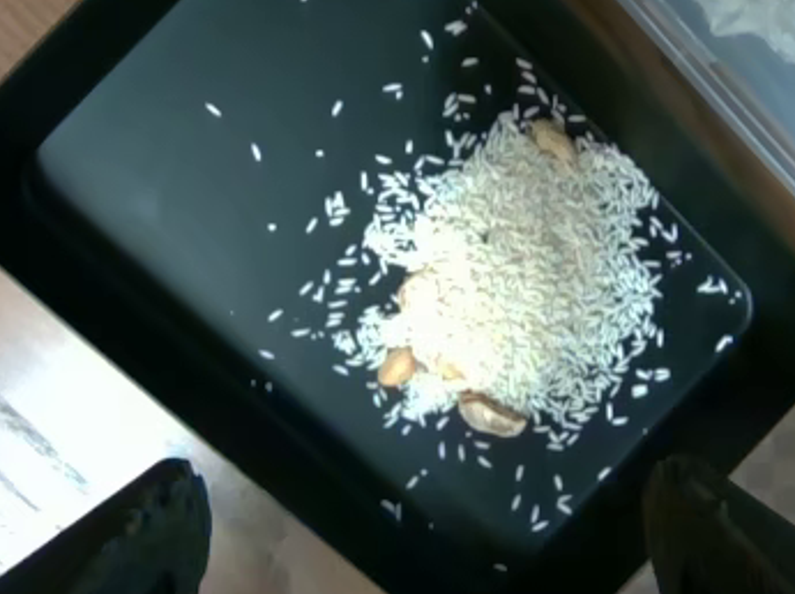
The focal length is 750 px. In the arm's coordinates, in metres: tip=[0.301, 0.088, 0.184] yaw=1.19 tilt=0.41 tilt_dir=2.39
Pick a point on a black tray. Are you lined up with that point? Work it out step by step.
Black tray: pixel (109, 189)
Going straight down, the gripper lands at: (339, 283)
Gap right in the image ≈ -0.083 m
Gap up in the image ≈ 0.036 m
Image right, in the arm's axes = (cos(yaw), sin(yaw)) = (cos(1.19), sin(1.19)) = (0.372, 0.928)
Image up, in the arm's axes = (-sin(yaw), cos(yaw)) = (-0.928, 0.372)
Move = gap right · image right + gap up · image up = -0.083 · (0.372, 0.928) + 0.036 · (-0.928, 0.372) = (-0.064, -0.064) m
Goal = tip + move = (0.301, 0.088) + (-0.064, -0.064) = (0.237, 0.024) m
Length of the move = √((-0.064)² + (-0.064)²) = 0.091 m
Lined up (within 0.02 m)? 0.091 ≥ 0.02, so no
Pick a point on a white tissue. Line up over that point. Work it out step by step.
White tissue: pixel (775, 3)
Going straight down, the gripper lands at: (339, 283)
Gap right in the image ≈ 0.137 m
Gap up in the image ≈ 0.097 m
Image right, in the arm's axes = (cos(yaw), sin(yaw)) = (cos(1.19), sin(1.19)) = (0.372, 0.928)
Image up, in the arm's axes = (-sin(yaw), cos(yaw)) = (-0.928, 0.372)
Move = gap right · image right + gap up · image up = 0.137 · (0.372, 0.928) + 0.097 · (-0.928, 0.372) = (-0.039, 0.163) m
Goal = tip + move = (0.301, 0.088) + (-0.039, 0.163) = (0.262, 0.251) m
Length of the move = √((-0.039)² + 0.163²) = 0.168 m
Already lined up (within 0.02 m)? 0.168 ≥ 0.02, so no
